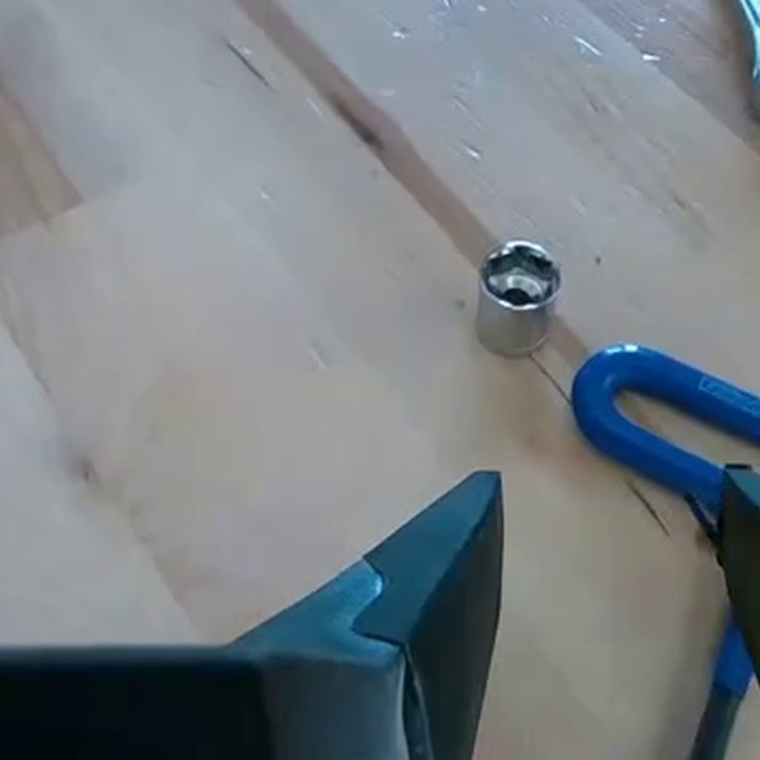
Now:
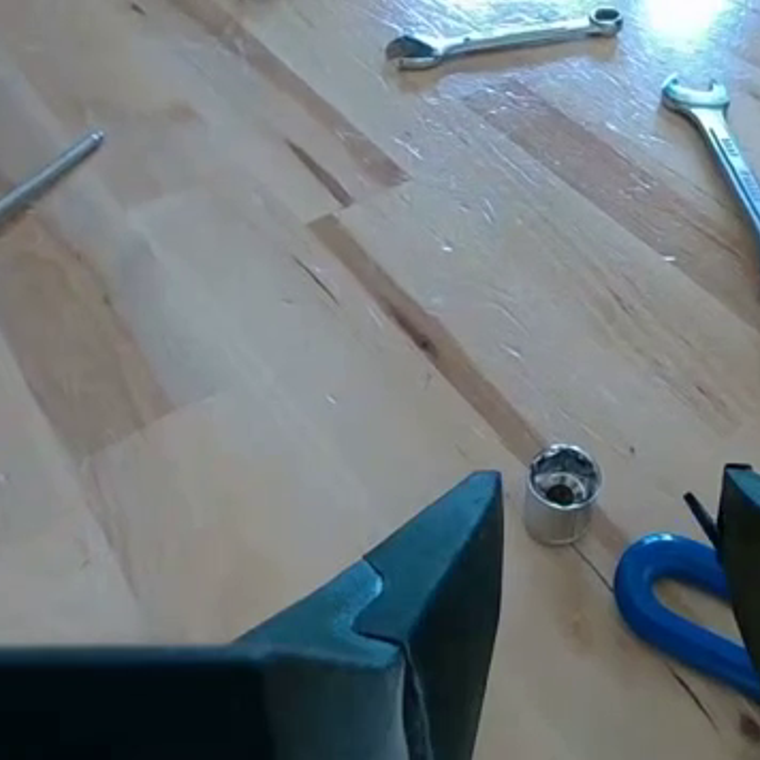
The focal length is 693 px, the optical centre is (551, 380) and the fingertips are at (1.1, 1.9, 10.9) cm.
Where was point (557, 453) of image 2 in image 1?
[513, 252]
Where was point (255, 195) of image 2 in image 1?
out of view
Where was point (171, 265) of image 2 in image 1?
[70, 35]
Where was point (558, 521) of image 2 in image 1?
[513, 328]
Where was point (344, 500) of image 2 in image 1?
[282, 307]
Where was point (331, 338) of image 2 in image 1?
[265, 128]
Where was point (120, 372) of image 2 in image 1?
[16, 155]
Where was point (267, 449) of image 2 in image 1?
[192, 246]
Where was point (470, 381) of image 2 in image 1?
[422, 180]
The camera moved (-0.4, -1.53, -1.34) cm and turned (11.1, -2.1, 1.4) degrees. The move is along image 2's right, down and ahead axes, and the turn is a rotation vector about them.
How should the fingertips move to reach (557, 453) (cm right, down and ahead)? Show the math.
Same point in image 1: (513, 252)
Lens distortion: small
With the camera's turn undone = (513, 252) rotated by (-11.1, 2.1, -1.4) degrees = (537, 388)
Shift in y = 388 − 453 = -65 px
Pixels from centre = 388 − 380 = 8 px
Depth = (focal length × move down − pixels from centre × move ahead) / shift = (693 × (-1.53) − 8 × (-1.34)) / (-65) = (-1060.29 − (-10.72)) / (-65) = -1049.57 / (-65) = 16.1 cm
Right of the camera = (x − centre x) × depth / focal length = (557 − 551) × 16.1 / 693 = 0.1 cm
Down from the camera = (y − centre y) × depth / focal length = (453 − 380) × 16.1 / 693 = 1.7 cm
Offset = (right, down, depth) − fingertips = (0.1, 1.7, 16.1) − (1.1, 1.9, 10.9) = (-1.0, -0.2, 5.2) cm
Between the fingers? no
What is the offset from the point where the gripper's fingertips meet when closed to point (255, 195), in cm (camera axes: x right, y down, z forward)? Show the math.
Same point in image 1: out of view, so can't triangulate
Estimated depth ≈ 23.7 cm
Right of the camera = (x − centre x) × depth / focal length = (255 − 551) × 23.7 / 693 = -10.1 cm
Down from the camera = (y − centre y) × depth / focal length = (195 − 380) × 23.7 / 693 = -6.3 cm
Offset = (right, down, depth) − fingertips = (-10.1, -6.3, 23.7) − (1.1, 1.9, 10.9) = (-11.2, -8.2, 12.8) cm
Between the fingers? no
